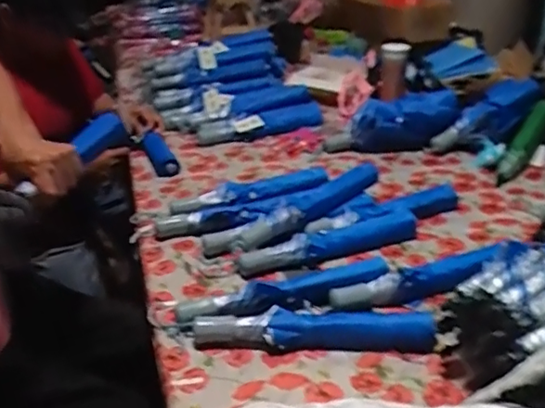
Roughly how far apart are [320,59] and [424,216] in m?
0.907

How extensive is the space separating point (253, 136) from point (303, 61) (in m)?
0.611

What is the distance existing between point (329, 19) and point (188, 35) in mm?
558

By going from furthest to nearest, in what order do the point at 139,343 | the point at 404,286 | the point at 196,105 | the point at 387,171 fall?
the point at 196,105 → the point at 387,171 → the point at 139,343 → the point at 404,286

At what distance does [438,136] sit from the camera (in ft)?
4.289

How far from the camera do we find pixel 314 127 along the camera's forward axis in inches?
56.04

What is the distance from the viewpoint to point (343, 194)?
1051 mm

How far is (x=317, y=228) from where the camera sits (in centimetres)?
98.5

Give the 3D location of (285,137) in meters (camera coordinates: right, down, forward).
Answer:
(0.032, -0.164, 1.375)

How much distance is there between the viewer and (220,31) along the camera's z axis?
2010 millimetres

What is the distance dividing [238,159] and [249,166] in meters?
0.080

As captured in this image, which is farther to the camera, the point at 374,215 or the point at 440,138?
the point at 440,138

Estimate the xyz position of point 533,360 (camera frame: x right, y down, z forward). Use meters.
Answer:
(0.272, 0.163, 0.577)

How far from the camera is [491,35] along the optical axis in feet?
6.684

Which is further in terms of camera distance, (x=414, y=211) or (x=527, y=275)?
(x=414, y=211)

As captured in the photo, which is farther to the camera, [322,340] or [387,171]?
[387,171]

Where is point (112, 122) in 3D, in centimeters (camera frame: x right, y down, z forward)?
(-25.4, -12.9, 89.1)

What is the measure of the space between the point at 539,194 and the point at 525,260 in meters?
0.535

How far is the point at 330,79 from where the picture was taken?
5.078 feet

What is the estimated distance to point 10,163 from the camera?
0.729 metres

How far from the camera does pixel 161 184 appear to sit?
1214 mm

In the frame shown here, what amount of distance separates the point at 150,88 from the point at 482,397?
1.264 meters

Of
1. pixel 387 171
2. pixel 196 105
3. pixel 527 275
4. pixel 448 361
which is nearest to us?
pixel 527 275
